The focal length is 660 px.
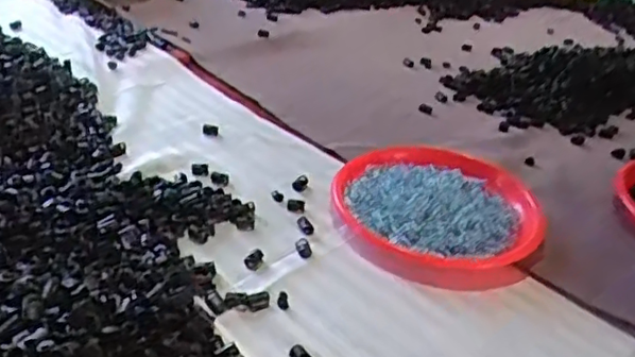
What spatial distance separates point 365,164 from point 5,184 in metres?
0.376

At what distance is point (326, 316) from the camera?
57.8 cm

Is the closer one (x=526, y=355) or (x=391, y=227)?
(x=526, y=355)

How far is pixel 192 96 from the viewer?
0.901 m

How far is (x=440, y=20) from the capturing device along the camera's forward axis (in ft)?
3.959

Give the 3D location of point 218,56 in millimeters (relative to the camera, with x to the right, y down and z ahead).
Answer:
(-154, -189, 1024)

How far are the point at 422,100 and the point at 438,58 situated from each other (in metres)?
0.155

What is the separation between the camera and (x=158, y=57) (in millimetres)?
983

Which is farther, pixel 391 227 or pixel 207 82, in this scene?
pixel 207 82

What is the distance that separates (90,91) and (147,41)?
7.77 inches

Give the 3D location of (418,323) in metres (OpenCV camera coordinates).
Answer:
(0.089, 0.127, 0.581)

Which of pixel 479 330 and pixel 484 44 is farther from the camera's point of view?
pixel 484 44

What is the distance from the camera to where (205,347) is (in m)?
0.501

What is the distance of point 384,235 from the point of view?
2.176 ft

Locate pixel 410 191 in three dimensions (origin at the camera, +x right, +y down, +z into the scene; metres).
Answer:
(0.099, 0.014, 0.706)

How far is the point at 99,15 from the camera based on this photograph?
1.075 meters

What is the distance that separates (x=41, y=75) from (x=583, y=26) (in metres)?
0.877

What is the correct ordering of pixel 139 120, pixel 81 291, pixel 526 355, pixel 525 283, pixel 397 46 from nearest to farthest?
1. pixel 81 291
2. pixel 526 355
3. pixel 525 283
4. pixel 139 120
5. pixel 397 46

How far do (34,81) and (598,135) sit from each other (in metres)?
0.688

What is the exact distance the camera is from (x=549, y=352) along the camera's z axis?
1.768 ft

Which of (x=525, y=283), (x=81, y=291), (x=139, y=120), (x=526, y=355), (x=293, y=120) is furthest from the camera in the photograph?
(x=293, y=120)

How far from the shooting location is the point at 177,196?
67.6 cm

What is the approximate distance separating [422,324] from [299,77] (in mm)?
525
